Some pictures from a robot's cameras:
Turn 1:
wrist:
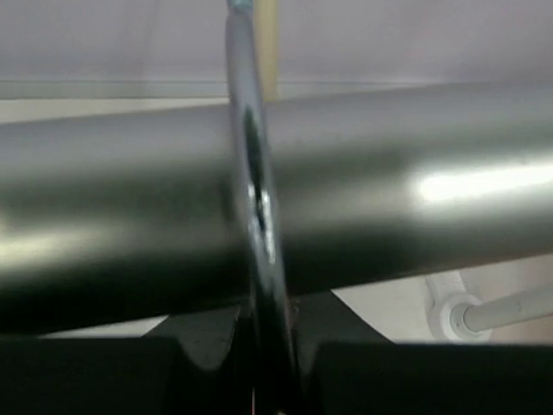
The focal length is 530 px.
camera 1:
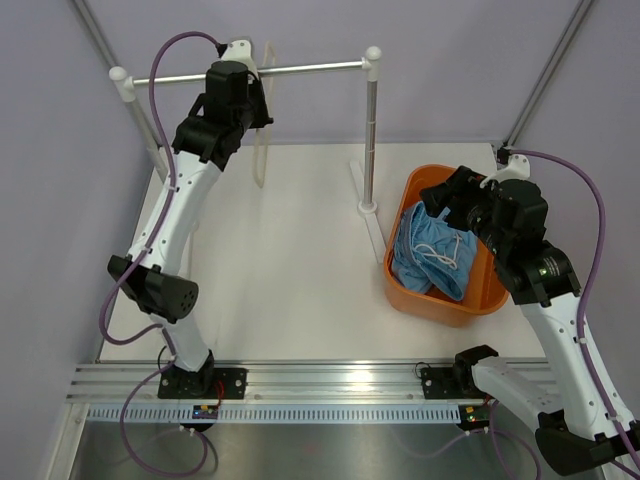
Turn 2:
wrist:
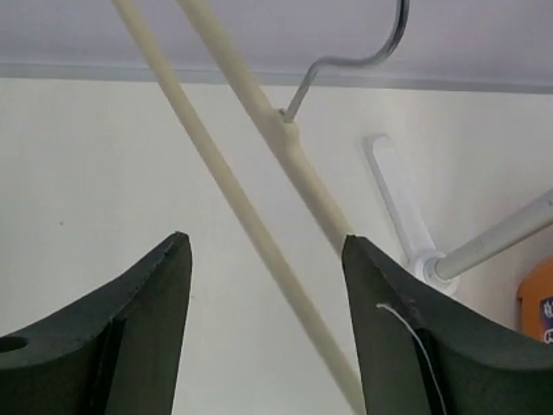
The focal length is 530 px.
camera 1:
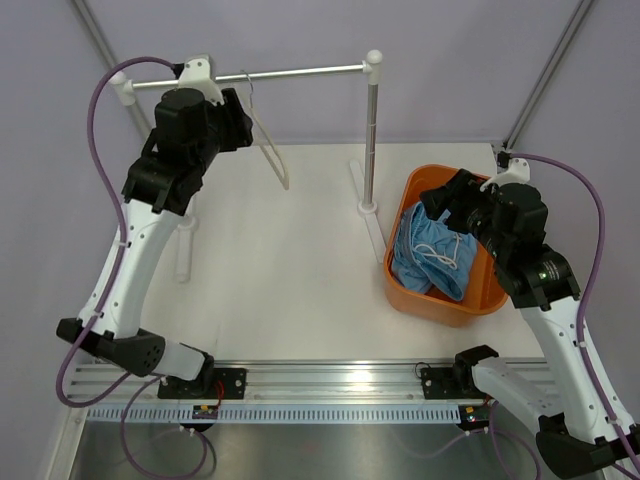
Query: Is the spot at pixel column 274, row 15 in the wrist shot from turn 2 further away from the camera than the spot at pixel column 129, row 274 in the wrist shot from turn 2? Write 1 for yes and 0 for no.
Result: 1
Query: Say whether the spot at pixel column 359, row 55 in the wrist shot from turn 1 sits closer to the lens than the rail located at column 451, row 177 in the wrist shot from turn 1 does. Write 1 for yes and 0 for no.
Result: 0
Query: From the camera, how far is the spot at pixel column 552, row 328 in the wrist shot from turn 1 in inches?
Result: 22.0 in
